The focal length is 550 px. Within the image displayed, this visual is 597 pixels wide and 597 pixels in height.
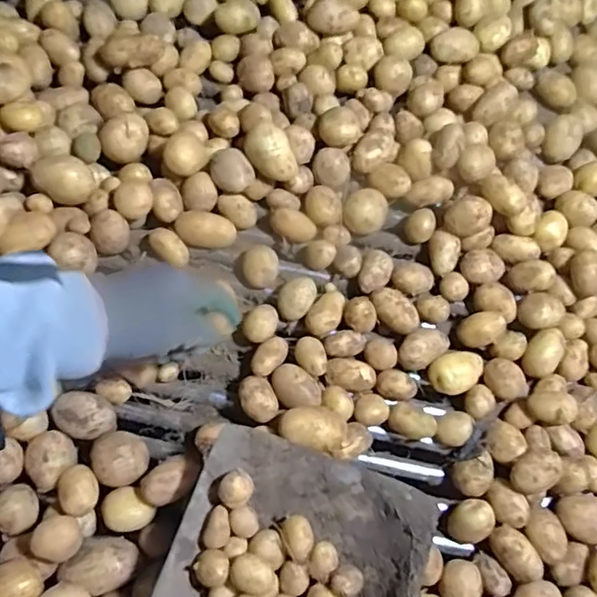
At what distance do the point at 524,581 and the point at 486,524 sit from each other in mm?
58

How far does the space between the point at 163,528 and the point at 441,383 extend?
11.87 inches

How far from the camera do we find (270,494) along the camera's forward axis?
1.529ft

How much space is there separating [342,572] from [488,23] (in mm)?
642

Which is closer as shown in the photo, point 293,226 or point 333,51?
point 293,226

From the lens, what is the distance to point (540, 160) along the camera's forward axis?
2.251ft

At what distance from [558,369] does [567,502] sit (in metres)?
0.135

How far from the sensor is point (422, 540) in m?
0.417

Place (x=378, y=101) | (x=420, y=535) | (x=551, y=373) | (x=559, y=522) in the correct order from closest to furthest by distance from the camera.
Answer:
(x=420, y=535)
(x=559, y=522)
(x=551, y=373)
(x=378, y=101)

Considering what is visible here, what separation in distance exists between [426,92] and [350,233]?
0.189 meters

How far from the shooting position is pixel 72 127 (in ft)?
1.969

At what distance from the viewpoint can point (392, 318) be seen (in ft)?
1.904

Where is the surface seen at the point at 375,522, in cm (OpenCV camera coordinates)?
(6.1, 17.9, 44.2)

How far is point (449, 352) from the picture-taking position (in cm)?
58.1

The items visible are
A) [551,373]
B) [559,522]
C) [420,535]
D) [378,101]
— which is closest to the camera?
[420,535]

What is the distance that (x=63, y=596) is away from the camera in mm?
436

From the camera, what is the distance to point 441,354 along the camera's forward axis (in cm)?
57.8

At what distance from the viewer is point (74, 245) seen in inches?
21.54

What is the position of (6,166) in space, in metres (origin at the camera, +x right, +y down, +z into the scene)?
(-0.296, -0.134, 0.562)

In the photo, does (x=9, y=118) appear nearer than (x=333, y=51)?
Yes

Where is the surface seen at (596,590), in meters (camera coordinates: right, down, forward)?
(0.269, 0.263, 0.501)
